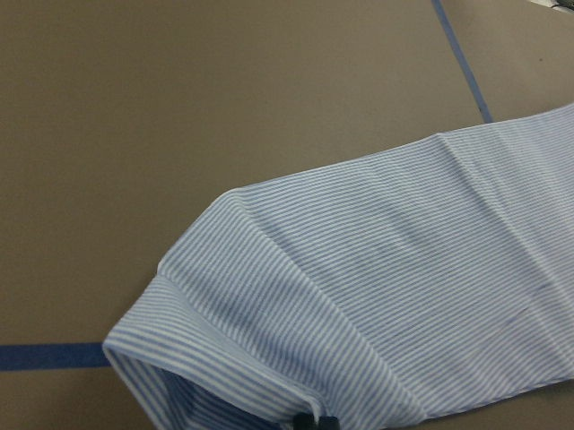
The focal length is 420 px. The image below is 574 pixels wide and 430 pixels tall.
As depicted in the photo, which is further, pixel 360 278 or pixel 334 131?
pixel 334 131

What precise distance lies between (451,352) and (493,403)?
3.5 cm

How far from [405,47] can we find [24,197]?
0.314 m

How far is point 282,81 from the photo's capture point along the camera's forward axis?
289mm

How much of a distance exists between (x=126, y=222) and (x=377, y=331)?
0.138 meters

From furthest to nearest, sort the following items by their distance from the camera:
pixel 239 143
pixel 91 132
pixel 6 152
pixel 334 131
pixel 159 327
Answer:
pixel 334 131 → pixel 239 143 → pixel 91 132 → pixel 6 152 → pixel 159 327

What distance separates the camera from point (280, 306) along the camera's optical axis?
0.629ft

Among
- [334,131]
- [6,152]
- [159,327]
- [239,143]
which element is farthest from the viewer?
[334,131]

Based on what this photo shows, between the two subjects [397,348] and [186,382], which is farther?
[397,348]

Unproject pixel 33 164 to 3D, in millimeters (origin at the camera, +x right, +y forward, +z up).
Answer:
(-124, 203, 26)

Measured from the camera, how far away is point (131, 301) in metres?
0.186

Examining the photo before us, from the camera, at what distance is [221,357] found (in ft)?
0.520

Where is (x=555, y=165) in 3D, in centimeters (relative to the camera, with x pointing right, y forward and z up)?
(22.3, 34.6, 4.3)

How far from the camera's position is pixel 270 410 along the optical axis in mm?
156

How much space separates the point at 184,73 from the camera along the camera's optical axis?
0.864 ft

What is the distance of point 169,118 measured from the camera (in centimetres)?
24.3

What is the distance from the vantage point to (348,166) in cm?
27.0

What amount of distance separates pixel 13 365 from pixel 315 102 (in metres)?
0.227

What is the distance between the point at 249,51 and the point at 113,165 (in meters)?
0.135

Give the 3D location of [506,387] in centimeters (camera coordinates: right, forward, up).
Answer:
(12.1, 23.0, -9.4)

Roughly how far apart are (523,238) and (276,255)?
0.189m

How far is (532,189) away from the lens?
32.0 cm

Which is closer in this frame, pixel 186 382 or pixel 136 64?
pixel 186 382
